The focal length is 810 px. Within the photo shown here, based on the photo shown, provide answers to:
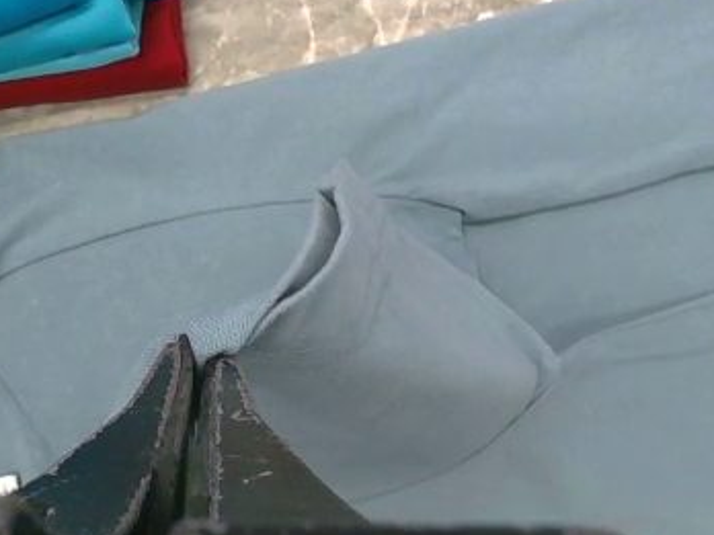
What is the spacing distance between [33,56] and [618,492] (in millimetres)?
321

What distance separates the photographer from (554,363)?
0.373m

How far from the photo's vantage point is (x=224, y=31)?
404mm

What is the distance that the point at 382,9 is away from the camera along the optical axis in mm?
416

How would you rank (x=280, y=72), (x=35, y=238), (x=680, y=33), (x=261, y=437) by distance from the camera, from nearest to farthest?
(x=261, y=437) < (x=35, y=238) < (x=280, y=72) < (x=680, y=33)

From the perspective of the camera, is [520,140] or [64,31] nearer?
[64,31]

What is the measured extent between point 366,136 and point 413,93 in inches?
1.30

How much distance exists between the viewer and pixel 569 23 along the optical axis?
42.1 centimetres

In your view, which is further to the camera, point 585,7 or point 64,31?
point 585,7

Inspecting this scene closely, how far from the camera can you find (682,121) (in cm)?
41.0

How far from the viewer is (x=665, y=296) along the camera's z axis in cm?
39.0

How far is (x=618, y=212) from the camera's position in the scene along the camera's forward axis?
398mm

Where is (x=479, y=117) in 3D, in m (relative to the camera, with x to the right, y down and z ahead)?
(0.057, -0.072, 0.400)

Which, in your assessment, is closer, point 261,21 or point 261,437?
point 261,437

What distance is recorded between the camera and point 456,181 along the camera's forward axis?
38.9 centimetres

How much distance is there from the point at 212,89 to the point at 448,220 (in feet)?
0.429

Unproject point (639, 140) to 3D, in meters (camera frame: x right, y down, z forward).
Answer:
(0.132, -0.061, 0.405)

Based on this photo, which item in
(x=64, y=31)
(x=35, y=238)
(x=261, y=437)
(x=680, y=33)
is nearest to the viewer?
(x=261, y=437)

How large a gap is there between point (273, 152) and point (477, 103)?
10.2cm

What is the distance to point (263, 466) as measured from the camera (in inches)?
3.51

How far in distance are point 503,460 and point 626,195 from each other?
0.455 feet

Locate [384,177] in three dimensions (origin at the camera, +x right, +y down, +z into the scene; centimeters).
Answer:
(1.2, -4.3, 38.8)

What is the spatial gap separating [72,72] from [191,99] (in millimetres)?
58
